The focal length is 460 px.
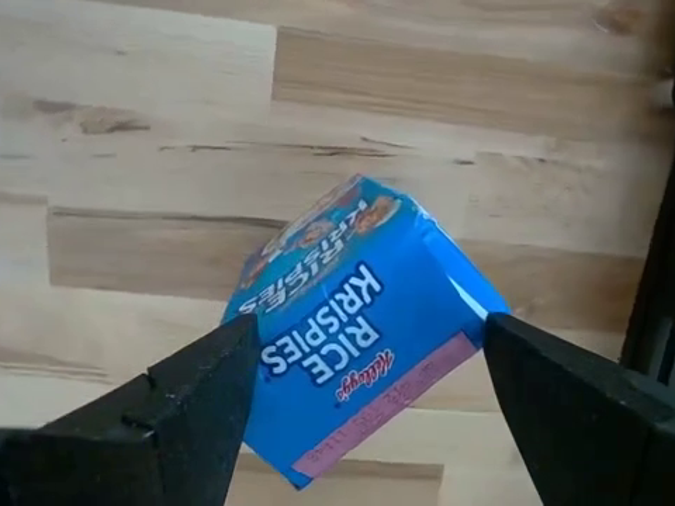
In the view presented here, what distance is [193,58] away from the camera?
0.664 ft

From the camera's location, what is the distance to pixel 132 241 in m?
0.220

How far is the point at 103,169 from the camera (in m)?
0.212

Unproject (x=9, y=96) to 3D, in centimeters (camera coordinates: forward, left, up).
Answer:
(20.2, 14.8, 7.1)

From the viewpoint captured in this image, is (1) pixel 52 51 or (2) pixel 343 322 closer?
(2) pixel 343 322

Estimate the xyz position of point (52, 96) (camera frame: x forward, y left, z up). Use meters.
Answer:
(0.203, 0.129, 0.071)

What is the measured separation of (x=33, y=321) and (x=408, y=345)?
0.209 metres

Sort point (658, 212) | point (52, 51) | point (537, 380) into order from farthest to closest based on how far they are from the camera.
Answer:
1. point (658, 212)
2. point (52, 51)
3. point (537, 380)

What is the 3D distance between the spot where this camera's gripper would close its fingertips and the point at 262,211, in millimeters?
126

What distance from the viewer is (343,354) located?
107 millimetres

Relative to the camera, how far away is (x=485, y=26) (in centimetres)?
20.5

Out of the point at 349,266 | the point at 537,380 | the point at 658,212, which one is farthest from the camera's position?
the point at 658,212

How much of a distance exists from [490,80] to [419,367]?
15.7cm

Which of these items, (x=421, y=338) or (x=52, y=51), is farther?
(x=52, y=51)

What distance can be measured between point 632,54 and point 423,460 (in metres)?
0.231

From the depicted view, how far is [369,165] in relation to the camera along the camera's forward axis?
0.712 feet

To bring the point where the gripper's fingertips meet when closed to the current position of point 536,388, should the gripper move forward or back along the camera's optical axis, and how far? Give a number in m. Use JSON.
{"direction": "back", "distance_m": 0.026}

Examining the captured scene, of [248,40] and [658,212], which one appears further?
[658,212]

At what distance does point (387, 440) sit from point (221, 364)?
198mm

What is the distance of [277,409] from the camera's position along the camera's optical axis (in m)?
0.110

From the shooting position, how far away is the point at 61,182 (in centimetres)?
21.2

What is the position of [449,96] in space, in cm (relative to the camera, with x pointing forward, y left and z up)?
(21.1, -5.2, 7.3)

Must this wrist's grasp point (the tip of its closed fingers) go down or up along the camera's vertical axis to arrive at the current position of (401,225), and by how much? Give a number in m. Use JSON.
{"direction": "up", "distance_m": 0.025}

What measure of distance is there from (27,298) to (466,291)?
0.720ft

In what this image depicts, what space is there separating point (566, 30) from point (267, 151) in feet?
0.483

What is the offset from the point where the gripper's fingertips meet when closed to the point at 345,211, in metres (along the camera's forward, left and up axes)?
(0.032, 0.007, 0.032)

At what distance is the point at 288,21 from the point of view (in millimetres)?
201
